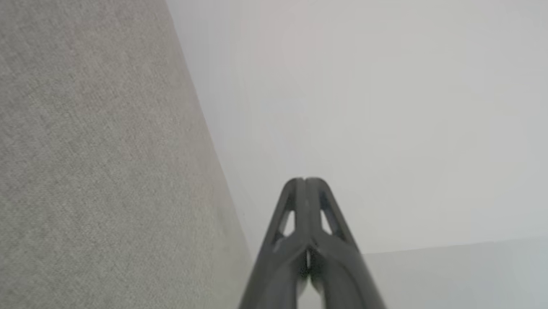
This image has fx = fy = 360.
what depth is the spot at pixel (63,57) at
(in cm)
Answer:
21.7 centimetres from the camera.
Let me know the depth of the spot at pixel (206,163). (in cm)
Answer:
Roughly 44.1 centimetres from the viewpoint.
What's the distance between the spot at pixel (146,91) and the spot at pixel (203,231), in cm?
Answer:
About 16.8 centimetres apart.
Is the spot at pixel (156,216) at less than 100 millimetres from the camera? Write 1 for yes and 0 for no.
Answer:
0
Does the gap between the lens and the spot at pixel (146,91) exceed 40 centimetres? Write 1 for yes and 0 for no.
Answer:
0
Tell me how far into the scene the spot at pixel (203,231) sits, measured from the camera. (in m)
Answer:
It's about 0.400 metres away.
